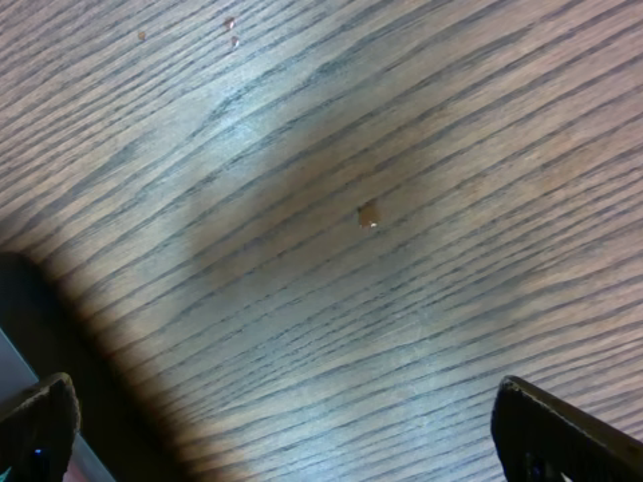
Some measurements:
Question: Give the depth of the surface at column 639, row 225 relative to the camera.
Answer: roughly 0.180 m

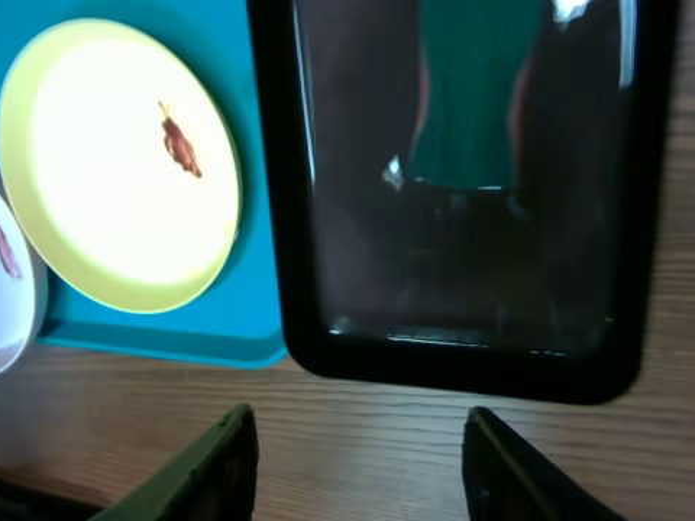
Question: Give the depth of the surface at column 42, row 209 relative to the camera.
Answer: roughly 0.346 m

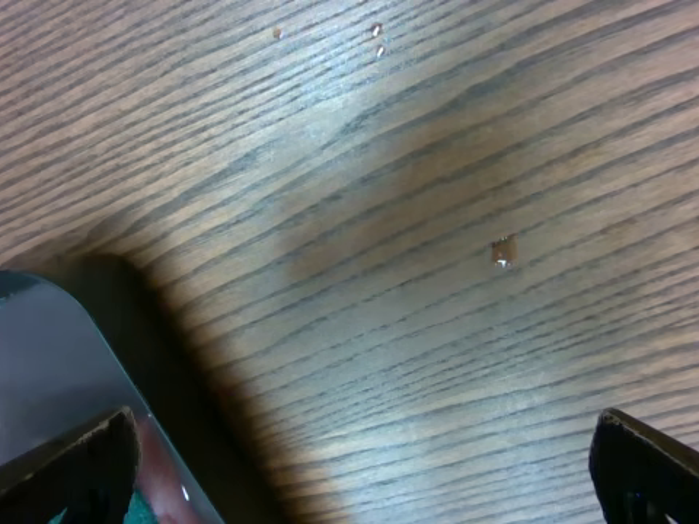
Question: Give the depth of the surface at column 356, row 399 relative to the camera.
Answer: roughly 0.196 m

